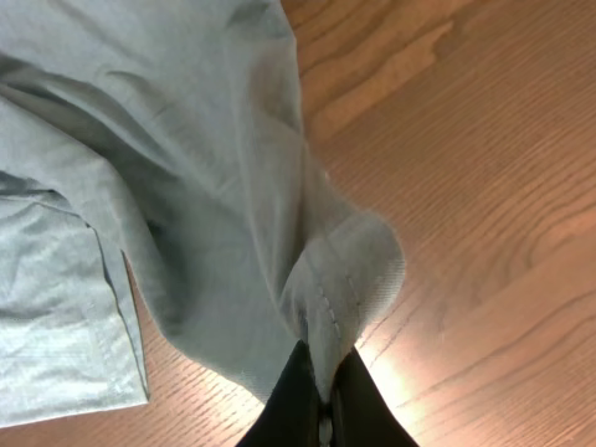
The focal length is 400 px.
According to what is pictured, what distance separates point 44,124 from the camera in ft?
0.805

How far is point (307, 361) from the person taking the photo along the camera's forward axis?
7.9 centimetres

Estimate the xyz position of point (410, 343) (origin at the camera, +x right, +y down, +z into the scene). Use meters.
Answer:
(0.090, 0.095, 0.316)

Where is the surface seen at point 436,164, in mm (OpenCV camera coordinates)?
(100, -42, 283)

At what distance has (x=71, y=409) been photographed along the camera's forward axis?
0.298 m

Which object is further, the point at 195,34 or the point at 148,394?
the point at 148,394

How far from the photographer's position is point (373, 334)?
0.311m

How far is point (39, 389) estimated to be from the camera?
29.1 centimetres

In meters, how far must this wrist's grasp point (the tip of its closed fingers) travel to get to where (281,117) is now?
0.192

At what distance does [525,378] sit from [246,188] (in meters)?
0.290

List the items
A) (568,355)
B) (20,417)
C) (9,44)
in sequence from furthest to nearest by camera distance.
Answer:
(568,355) → (20,417) → (9,44)

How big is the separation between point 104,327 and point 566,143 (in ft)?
1.184

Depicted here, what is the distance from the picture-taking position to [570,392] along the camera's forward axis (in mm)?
347

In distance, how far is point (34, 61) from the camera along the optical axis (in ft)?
0.796

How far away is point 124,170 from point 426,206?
207 mm

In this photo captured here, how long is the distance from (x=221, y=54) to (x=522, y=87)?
0.208 m

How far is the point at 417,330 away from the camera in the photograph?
0.314m

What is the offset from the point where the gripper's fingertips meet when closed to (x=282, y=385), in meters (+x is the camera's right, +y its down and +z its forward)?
(-0.008, -0.006, -0.024)

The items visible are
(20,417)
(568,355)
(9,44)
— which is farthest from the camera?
(568,355)

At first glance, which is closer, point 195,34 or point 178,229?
point 195,34

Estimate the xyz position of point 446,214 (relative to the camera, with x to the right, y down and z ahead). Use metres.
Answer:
(0.111, -0.007, 0.293)

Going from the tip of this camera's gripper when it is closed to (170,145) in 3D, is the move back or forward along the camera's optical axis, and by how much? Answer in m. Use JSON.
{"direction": "forward", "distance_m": 0.161}

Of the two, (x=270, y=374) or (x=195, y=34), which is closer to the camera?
(x=195, y=34)

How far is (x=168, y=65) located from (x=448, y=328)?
0.277m

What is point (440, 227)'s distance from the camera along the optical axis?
11.62 inches

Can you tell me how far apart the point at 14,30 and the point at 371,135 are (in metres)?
0.220

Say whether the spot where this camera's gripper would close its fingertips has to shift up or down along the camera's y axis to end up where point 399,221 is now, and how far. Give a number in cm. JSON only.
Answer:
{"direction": "up", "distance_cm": 3.6}
